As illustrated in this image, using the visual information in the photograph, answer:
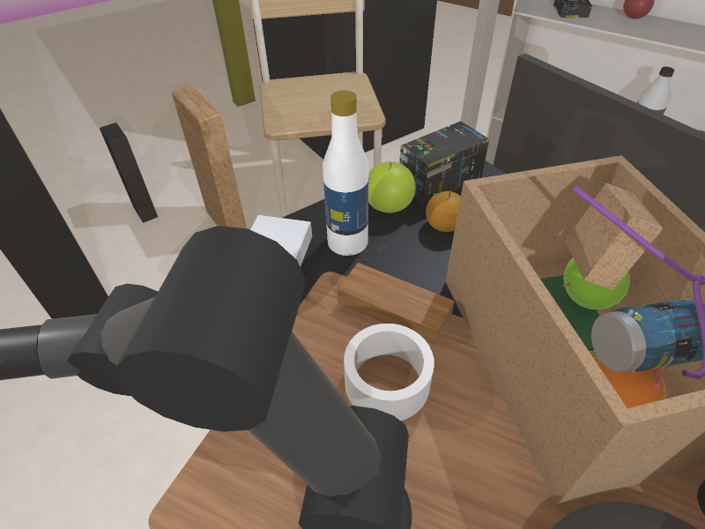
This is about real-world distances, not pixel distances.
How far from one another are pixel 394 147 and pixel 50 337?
217.6 cm

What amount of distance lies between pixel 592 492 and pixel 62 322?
529mm

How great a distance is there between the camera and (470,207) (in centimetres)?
55.4

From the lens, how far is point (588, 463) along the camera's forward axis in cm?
41.0

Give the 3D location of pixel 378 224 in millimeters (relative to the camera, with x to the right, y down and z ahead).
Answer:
(40, -62, 765)

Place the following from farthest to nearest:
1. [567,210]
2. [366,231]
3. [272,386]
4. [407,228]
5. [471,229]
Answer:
[407,228] > [366,231] > [567,210] > [471,229] > [272,386]

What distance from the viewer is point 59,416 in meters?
1.499

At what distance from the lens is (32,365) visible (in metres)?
0.455

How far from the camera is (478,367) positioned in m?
0.587

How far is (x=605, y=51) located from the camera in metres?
1.364

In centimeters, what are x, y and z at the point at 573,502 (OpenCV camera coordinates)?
(21.4, 23.1, 48.1)

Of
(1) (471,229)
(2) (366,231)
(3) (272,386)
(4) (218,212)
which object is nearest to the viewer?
(3) (272,386)

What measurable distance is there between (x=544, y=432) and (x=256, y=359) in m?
0.357

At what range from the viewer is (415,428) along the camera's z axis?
53.5cm

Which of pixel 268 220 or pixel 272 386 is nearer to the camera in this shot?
pixel 272 386

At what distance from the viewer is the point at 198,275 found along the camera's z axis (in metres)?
0.243

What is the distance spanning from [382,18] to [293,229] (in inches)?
64.64

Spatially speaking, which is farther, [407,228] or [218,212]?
[218,212]

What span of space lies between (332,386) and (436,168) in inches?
19.98

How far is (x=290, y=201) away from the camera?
2192 mm

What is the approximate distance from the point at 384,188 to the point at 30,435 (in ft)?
4.520

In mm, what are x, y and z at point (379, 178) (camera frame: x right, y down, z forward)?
(40, -127, 735)
